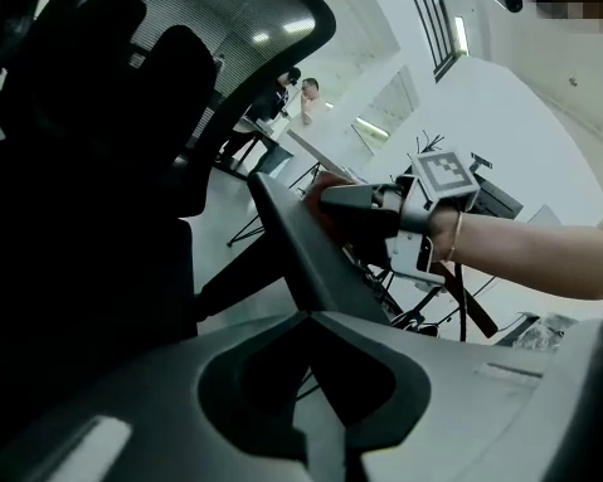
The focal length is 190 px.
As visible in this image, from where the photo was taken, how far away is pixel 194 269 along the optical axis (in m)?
0.822

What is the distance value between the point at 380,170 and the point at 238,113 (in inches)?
96.88

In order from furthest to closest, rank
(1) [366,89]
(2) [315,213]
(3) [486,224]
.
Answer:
(1) [366,89] → (2) [315,213] → (3) [486,224]

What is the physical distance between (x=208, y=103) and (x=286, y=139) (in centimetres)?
197.8

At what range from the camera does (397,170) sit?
84.74 inches

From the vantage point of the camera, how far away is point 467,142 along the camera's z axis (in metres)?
1.578

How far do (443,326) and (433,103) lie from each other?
280.4 centimetres

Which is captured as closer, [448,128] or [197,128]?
[197,128]

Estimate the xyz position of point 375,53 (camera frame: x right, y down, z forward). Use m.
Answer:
(1.113, -2.809, 1.931)

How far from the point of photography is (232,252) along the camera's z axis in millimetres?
1080

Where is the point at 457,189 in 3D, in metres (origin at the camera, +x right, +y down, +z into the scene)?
(0.173, -0.053, 0.167)

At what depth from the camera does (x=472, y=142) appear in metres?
1.536

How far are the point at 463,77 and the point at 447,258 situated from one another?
3.481 metres

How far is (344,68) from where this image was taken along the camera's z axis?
9.214 feet

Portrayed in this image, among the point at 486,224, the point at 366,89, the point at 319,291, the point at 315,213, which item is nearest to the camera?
the point at 319,291

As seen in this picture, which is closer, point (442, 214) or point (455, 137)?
point (442, 214)

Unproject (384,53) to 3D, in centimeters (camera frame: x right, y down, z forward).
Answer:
(97.2, -218.6, 148.0)

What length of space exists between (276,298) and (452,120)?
9.325 feet

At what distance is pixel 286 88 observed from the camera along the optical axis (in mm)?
1855

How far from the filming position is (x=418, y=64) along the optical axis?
1.529m

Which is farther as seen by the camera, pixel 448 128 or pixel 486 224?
pixel 448 128

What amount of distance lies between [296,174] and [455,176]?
2.112 metres

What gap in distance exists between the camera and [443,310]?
1.600 meters
